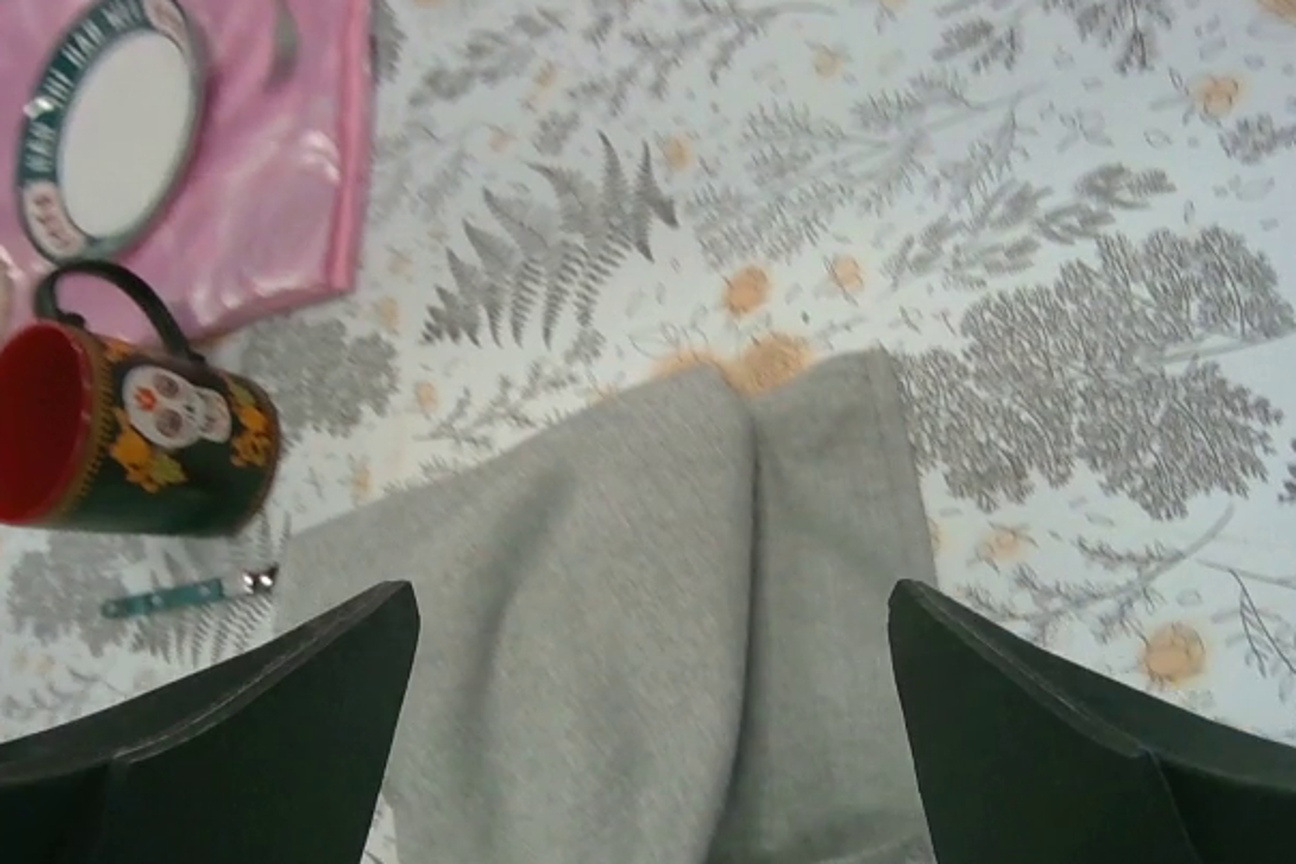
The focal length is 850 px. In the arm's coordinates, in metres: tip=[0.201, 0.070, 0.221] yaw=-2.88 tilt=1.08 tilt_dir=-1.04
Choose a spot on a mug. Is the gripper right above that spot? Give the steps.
Mug: at (101, 432)
Where the gripper would land: (887, 613)
Offset right in the picture ~ -0.342 m
Offset up in the picture ~ 0.083 m
Picture right, in the arm's axes = (cos(yaw), sin(yaw)) = (cos(-2.88), sin(-2.88)) = (-0.966, -0.259)
Picture up, in the arm's axes = (-sin(yaw), cos(yaw)) = (0.259, -0.966)
Move = offset right * picture right + offset up * picture up = -0.342 * (-0.966, -0.259) + 0.083 * (0.259, -0.966) = (0.352, 0.008) m
Goal = tip + move = (0.201, 0.070) + (0.352, 0.008) = (0.553, 0.078) m
Length of the move = sqrt(0.352**2 + 0.008**2) = 0.352 m
Lined up (within 0.02 m)? 0.352 >= 0.02, so no
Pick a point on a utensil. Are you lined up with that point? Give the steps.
Utensil: at (249, 582)
Where the gripper would land: (887, 613)
Offset right in the picture ~ -0.366 m
Offset up in the picture ~ 0.017 m
Picture right, in the arm's axes = (cos(yaw), sin(yaw)) = (cos(-2.88), sin(-2.88)) = (-0.966, -0.259)
Picture up, in the arm's axes = (-sin(yaw), cos(yaw)) = (0.259, -0.966)
Move = offset right * picture right + offset up * picture up = -0.366 * (-0.966, -0.259) + 0.017 * (0.259, -0.966) = (0.358, 0.078) m
Goal = tip + move = (0.201, 0.070) + (0.358, 0.078) = (0.559, 0.148) m
Length of the move = sqrt(0.358**2 + 0.078**2) = 0.366 m
Lined up (within 0.02 m)? 0.366 >= 0.02, so no
